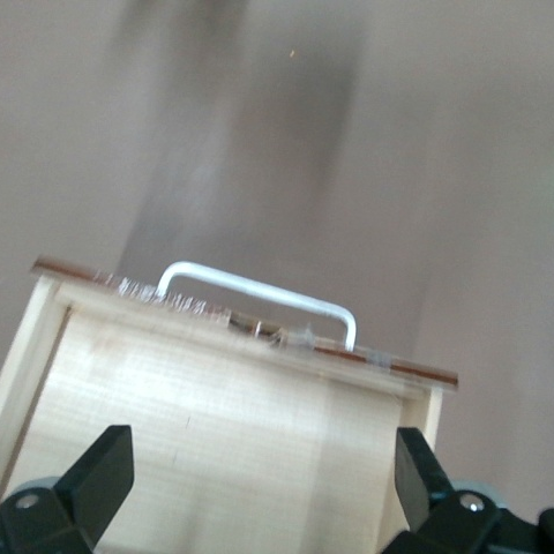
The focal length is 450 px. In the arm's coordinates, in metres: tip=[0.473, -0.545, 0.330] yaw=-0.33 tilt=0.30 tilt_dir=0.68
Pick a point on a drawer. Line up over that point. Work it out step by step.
Drawer: pixel (208, 404)
Spot straight below the gripper: (240, 398)
Error right in the picture ≈ -0.026 m
Error up in the picture ≈ -0.004 m
Picture right, in the arm's axes = (cos(yaw), sin(yaw)) = (cos(-0.33), sin(-0.33)) = (0.946, -0.324)
Picture up, in the arm's axes = (-sin(yaw), cos(yaw)) = (0.324, 0.946)
Move = error right × picture right + error up × picture up = -0.026 × (0.946, -0.324) + (-0.004) × (0.324, 0.946) = (-0.026, 0.005) m
New position = tip + move = (0.473, -0.545) + (-0.026, 0.005) = (0.447, -0.540) m
Length of the move = √((-0.026)² + 0.005²) = 0.026 m
Lined up before moving (within 0.02 m)? 0.026 ≥ 0.02, so no
